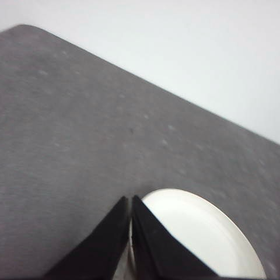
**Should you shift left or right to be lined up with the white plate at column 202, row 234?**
right

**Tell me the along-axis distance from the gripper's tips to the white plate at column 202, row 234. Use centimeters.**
21.8

